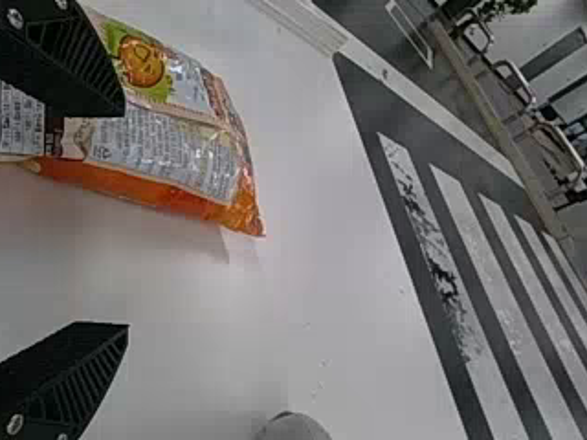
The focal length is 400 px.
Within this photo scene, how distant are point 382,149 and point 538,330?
1919 millimetres

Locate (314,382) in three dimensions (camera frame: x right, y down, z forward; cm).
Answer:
(1.7, 13.5, 33.1)

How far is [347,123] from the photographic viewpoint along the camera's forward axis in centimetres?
65.3

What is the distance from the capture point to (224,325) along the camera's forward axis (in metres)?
0.299

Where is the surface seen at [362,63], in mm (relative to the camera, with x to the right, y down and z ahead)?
(599, -1382, 3528)

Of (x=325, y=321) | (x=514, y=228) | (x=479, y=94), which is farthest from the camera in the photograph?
(x=479, y=94)

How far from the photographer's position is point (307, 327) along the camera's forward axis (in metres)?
0.357

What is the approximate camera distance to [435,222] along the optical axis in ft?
9.317

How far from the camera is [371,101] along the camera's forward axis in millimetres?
3201

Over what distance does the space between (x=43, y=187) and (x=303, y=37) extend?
22.51 inches

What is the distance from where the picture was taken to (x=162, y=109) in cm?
27.3

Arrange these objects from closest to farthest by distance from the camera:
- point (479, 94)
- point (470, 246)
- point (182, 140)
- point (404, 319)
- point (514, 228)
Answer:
point (182, 140) < point (404, 319) < point (470, 246) < point (514, 228) < point (479, 94)

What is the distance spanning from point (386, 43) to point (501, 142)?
296.1cm

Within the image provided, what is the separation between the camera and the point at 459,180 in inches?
148.94

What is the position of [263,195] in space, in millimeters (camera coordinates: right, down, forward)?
(-32, -26, 410)

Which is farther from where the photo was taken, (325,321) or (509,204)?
(509,204)

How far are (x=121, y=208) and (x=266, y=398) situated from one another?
17.6 cm

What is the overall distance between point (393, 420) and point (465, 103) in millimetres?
6506

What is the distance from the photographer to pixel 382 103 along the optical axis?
3355 mm

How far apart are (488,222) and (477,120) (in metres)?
2.937

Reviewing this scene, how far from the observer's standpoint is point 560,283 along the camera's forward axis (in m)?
4.528

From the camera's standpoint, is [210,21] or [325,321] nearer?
[325,321]

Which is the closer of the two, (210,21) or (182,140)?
(182,140)
